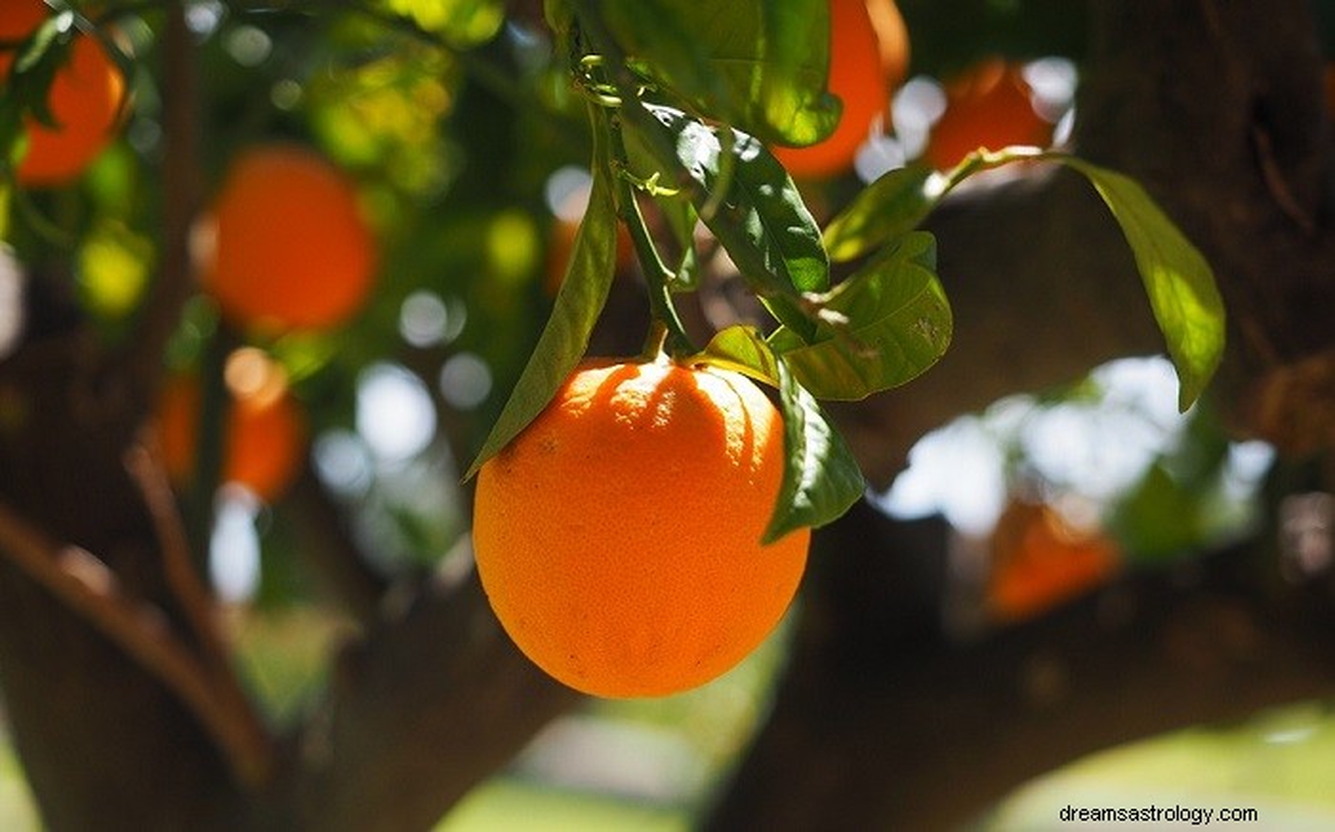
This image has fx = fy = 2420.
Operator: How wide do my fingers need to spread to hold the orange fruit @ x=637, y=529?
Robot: Best guess: 7.2 centimeters.
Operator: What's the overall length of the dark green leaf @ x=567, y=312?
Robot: Around 8.2 centimeters, longest side.
